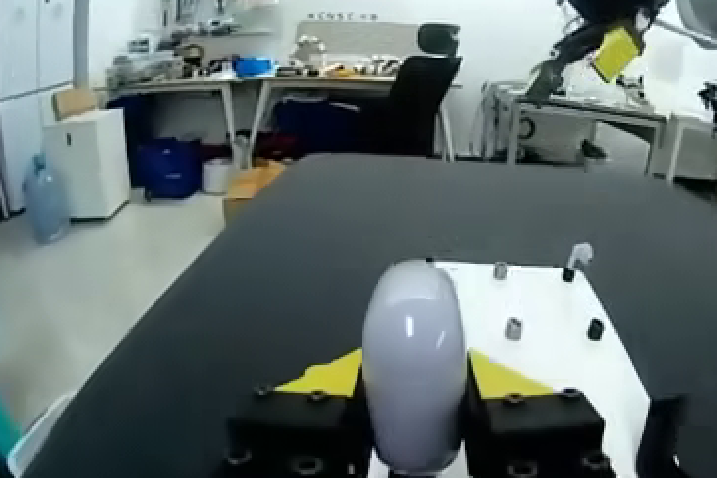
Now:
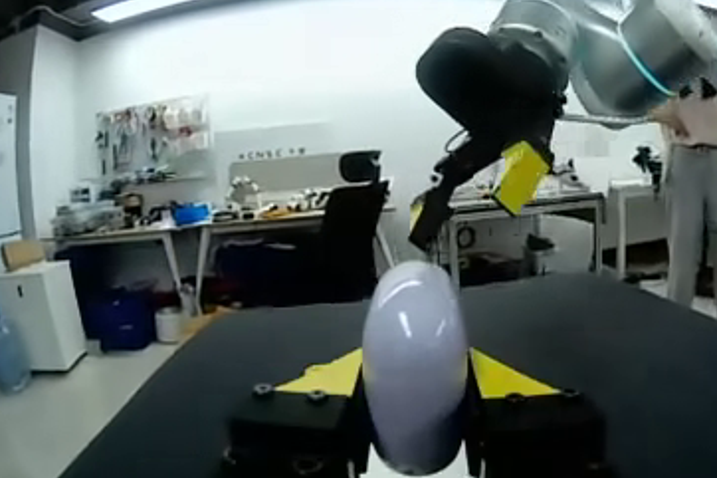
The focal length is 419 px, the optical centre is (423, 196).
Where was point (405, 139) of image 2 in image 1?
[485, 16]
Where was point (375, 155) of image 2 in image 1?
[454, 29]
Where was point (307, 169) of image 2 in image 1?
[378, 35]
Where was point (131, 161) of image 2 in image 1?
[195, 13]
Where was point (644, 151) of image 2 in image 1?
[711, 89]
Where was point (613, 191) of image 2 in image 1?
[674, 118]
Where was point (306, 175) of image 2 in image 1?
[375, 41]
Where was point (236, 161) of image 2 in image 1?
[305, 20]
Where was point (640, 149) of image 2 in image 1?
[708, 86]
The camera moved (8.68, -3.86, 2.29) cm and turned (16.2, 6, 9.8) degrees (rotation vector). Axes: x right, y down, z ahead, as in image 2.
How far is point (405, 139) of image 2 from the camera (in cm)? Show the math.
Same point in image 1: (485, 16)
Lens distortion: too large to triangulate
Depth by eye ≈ 312.5 cm
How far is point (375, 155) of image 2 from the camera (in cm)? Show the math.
Same point in image 1: (454, 29)
Lens distortion: too large to triangulate
Depth by eye ≈ 201.2 cm
